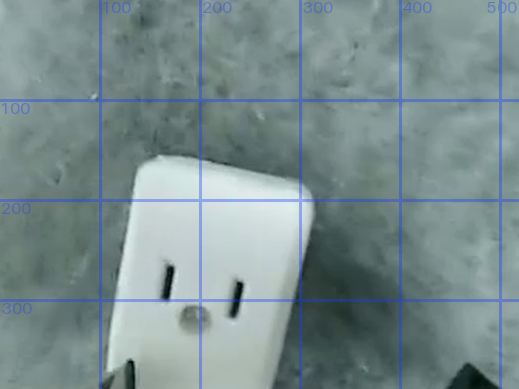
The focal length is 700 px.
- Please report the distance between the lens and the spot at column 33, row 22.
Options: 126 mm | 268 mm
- 126 mm
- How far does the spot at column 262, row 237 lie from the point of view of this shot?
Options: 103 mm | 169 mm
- 103 mm
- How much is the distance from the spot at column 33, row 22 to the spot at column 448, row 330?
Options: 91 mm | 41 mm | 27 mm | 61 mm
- 91 mm
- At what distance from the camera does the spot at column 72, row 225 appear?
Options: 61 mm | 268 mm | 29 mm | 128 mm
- 128 mm
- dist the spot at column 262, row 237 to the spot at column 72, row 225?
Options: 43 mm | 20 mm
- 43 mm
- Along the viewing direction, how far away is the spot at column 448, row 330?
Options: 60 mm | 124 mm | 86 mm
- 124 mm
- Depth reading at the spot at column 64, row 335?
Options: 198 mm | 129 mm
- 129 mm
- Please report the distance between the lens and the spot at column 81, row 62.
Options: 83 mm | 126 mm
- 126 mm
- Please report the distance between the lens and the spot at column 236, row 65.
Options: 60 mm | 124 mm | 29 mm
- 124 mm
